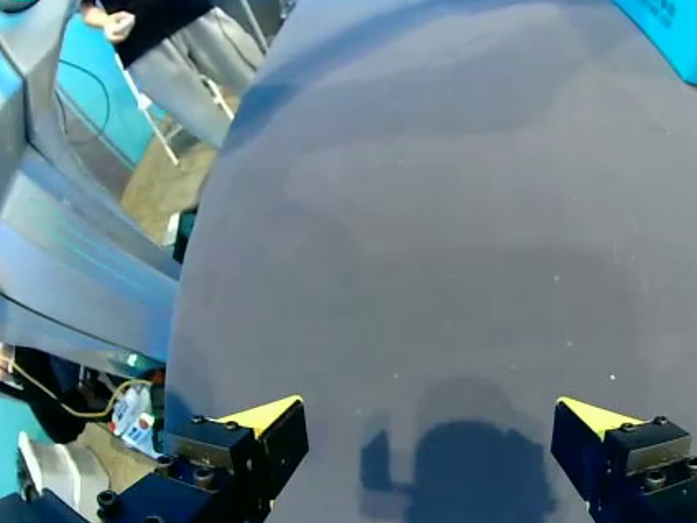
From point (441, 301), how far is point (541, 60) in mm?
341

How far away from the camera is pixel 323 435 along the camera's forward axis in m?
0.238

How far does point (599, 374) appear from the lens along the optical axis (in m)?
0.187

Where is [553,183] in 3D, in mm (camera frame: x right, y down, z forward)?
(176, -72, 260)

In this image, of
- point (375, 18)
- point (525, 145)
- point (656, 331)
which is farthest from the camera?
point (375, 18)

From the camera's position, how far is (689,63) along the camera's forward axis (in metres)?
0.231

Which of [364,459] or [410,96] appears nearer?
[364,459]

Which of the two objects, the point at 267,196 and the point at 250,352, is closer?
the point at 250,352

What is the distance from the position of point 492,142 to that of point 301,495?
13.88 inches

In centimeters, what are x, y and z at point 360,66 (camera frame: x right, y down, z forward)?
(0.3, -26.1, 41.5)

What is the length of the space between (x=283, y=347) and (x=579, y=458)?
0.240 meters

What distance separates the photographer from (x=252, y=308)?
305 millimetres

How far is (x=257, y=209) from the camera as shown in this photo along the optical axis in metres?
0.353

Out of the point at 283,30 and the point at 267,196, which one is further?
the point at 283,30

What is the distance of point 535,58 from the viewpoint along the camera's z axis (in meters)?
0.336

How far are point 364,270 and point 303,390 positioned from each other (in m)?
0.108

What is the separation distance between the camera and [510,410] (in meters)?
0.201

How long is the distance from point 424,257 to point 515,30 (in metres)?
0.384

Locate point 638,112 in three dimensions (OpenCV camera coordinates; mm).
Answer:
(311, -179, 260)

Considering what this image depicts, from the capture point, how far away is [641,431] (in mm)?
52

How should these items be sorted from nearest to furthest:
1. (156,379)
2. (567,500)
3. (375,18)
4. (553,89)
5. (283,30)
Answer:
1. (567,500)
2. (553,89)
3. (375,18)
4. (283,30)
5. (156,379)

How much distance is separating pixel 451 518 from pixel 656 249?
0.272 metres

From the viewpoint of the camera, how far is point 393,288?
10.53 inches
